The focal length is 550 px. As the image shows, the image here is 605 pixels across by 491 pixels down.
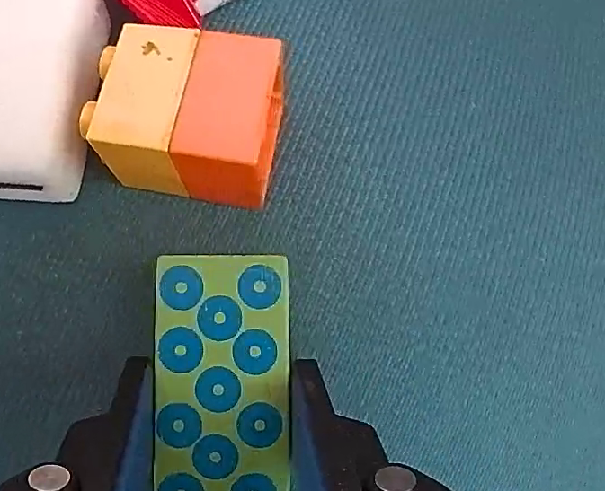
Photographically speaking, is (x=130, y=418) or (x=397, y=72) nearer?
(x=130, y=418)

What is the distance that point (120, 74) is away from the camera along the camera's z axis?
0.375 feet

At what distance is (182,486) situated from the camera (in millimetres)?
109

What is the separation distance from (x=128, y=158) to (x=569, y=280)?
0.118 meters

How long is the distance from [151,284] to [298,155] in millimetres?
50

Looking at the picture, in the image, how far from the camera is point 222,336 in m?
0.116

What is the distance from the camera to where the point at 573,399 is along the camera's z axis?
131 mm

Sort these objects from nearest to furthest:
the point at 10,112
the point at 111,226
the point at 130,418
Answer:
1. the point at 130,418
2. the point at 10,112
3. the point at 111,226

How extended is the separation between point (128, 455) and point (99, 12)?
0.350ft

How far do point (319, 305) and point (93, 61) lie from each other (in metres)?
0.082

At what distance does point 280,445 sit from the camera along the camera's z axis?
0.112m

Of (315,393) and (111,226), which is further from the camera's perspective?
(111,226)

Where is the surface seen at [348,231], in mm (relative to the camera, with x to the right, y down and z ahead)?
(12, -4, 139)

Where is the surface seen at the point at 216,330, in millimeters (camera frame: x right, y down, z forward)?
(-18, 18, 116)

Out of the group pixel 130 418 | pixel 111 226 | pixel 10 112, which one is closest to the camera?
pixel 130 418

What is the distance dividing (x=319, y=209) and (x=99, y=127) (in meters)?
0.058

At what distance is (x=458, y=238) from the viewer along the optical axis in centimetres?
14.0

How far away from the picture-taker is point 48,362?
0.126 m

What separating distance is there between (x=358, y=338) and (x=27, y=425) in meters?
0.086

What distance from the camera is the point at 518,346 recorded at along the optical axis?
0.134 meters

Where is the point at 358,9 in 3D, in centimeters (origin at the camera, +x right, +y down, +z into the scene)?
(1.9, -7.1, 15.6)

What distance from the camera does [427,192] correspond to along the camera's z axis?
0.143 meters

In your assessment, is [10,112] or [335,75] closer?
[10,112]
